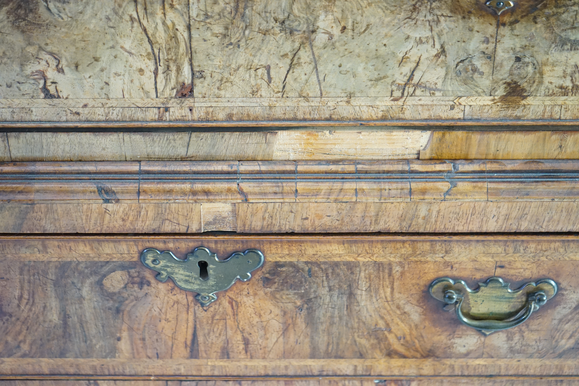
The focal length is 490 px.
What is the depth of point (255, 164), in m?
0.365
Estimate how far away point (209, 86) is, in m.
0.364
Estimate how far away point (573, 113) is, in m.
0.361
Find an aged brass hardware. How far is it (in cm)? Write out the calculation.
Pixel: (492, 302)
Opposite edges: (430, 294), (554, 295)
Size in the image = √((554 - 430)² + (295 - 294)²) = 124 px
Real size ≈ 10.3 cm
Distance from the camera = focal length × real size / size in the image = 490 × 10.3 / 124 = 40.7 cm
